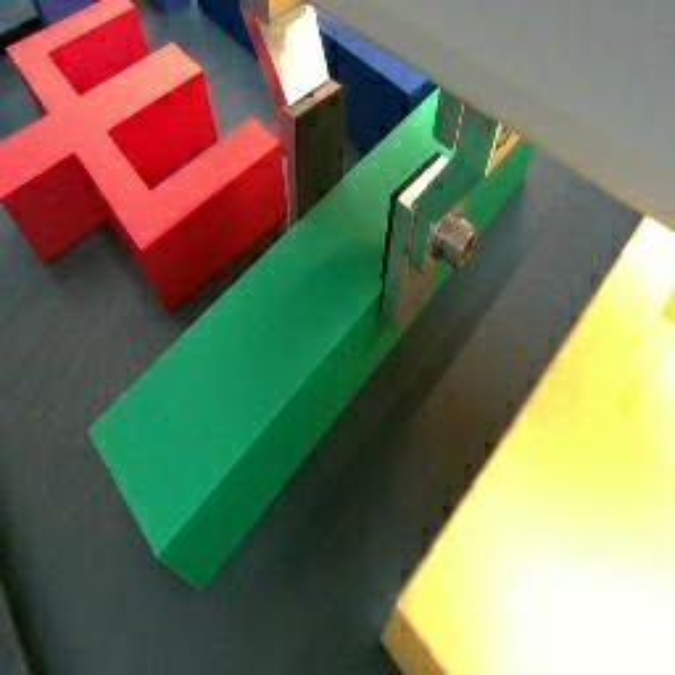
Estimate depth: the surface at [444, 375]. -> 6.3 in.
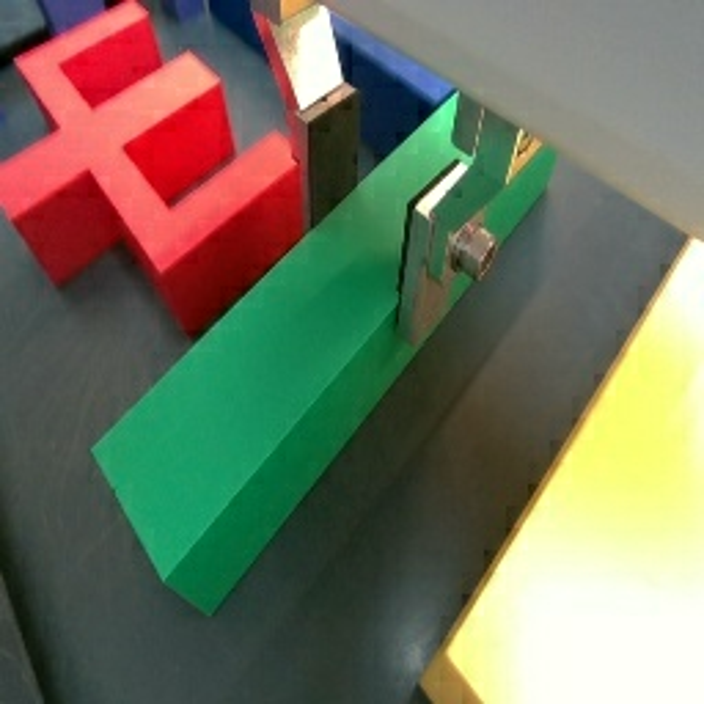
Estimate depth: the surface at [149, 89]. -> 8.0 in.
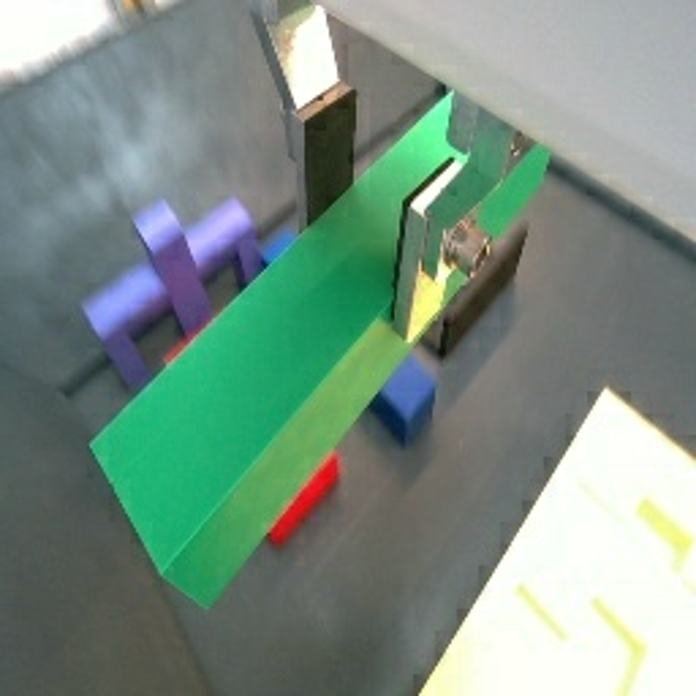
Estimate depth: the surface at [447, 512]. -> 13.2 in.
